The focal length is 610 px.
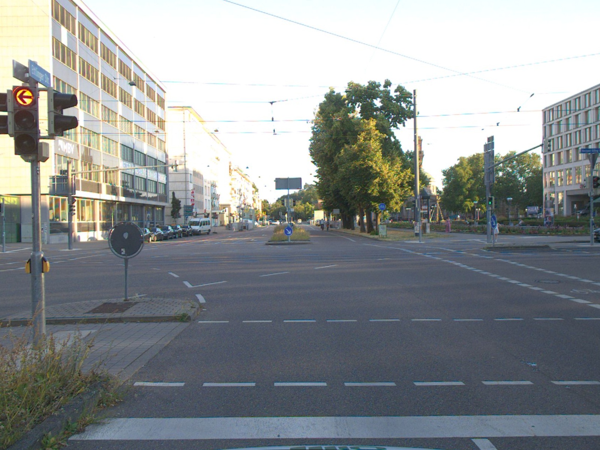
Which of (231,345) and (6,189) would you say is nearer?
(231,345)

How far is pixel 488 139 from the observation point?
44.1 meters

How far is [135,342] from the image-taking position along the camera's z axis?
7.91m

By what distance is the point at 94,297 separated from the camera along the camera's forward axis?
43.6 feet

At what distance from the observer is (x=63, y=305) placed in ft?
37.0

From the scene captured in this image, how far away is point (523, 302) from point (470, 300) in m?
0.99

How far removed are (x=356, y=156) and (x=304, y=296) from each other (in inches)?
1913

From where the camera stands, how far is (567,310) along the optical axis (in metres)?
10.8

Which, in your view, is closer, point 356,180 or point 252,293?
point 252,293

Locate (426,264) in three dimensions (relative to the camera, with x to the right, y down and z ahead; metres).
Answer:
(4.19, 1.27, 20.07)

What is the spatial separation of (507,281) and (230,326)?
8.87m

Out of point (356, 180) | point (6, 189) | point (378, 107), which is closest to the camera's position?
point (6, 189)

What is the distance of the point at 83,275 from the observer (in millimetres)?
18813

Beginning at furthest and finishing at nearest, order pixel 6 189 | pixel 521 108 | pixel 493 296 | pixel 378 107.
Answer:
pixel 378 107
pixel 6 189
pixel 521 108
pixel 493 296

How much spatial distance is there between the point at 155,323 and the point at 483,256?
16.3 meters

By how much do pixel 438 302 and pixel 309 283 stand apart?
4.20 meters

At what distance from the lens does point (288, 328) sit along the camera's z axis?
361 inches

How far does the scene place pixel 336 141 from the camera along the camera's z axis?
2766 inches

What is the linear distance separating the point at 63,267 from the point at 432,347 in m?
18.2

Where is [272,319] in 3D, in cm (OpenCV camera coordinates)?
(-45, 148, 993)

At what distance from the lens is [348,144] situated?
61.5 m

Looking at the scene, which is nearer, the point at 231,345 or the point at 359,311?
the point at 231,345

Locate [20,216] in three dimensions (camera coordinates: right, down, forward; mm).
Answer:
(-24390, -688, 53027)
